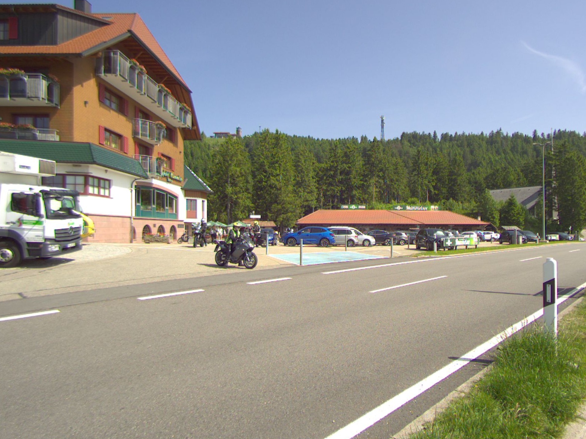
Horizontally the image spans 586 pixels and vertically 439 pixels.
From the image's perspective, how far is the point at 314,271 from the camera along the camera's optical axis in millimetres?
11771

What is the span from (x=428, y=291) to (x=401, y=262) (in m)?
6.11

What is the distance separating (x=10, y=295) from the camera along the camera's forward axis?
8.46 metres

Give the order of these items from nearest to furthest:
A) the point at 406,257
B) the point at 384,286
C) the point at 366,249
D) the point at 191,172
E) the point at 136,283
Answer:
the point at 384,286, the point at 136,283, the point at 406,257, the point at 366,249, the point at 191,172

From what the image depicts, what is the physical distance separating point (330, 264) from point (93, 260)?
28.1 feet

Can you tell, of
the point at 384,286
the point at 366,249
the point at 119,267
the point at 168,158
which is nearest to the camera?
the point at 384,286

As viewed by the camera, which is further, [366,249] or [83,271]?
[366,249]

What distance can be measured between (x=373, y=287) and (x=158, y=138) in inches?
1175

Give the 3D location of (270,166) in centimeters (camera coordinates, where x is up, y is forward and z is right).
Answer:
(968, 7058, -414)

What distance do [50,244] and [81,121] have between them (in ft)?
50.6

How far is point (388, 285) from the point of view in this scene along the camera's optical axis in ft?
28.5

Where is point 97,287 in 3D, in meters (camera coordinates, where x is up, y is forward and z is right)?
(-1.60, 9.27, -4.74)

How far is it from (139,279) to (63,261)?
16.0 ft

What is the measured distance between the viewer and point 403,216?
72.6 metres

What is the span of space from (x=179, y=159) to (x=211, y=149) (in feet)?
97.6

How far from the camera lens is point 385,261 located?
1478 cm

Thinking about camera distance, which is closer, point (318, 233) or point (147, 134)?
point (318, 233)

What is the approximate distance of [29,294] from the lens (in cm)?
859

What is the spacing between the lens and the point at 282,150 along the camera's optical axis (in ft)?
248

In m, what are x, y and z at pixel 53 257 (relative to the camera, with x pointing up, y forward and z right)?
(-1.37, 14.17, -8.80)

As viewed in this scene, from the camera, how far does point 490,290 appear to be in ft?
25.9

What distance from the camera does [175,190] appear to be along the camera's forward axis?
40.9 meters

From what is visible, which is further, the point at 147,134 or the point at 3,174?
the point at 147,134
